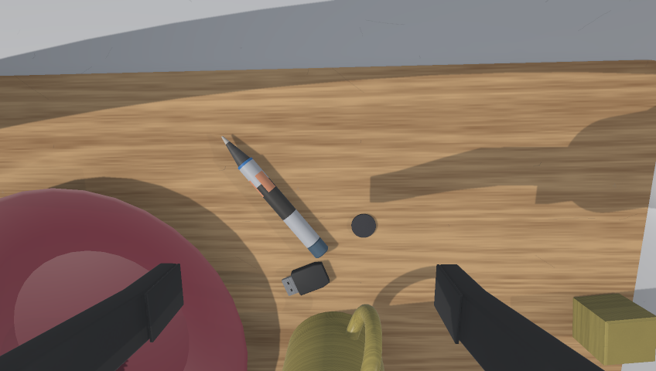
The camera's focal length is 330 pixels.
With respect to the gripper tips, the lateral displacement of the cube at pixel <614, 329> is 20.0 centimetres right.
Projected onto the approach axis, the distance from the fingertips to the cube at pixel <614, 329> comes to 7.3 centimetres.
The plug at pixel <306, 279> lies ahead of the gripper tips, along the gripper axis, by 10.4 centimetres.
